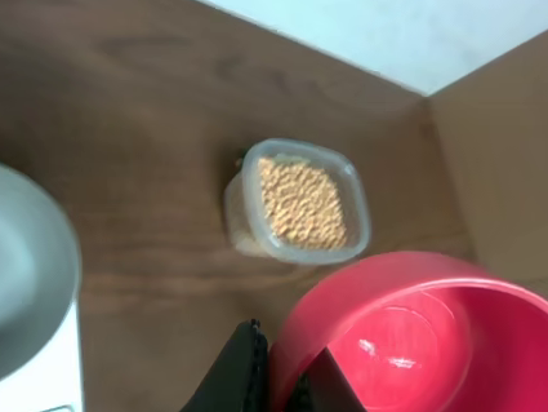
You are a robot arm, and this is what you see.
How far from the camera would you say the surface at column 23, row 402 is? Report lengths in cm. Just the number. 25.6
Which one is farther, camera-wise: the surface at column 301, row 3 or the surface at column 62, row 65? surface at column 301, row 3
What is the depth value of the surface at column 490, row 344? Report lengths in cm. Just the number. 9.9
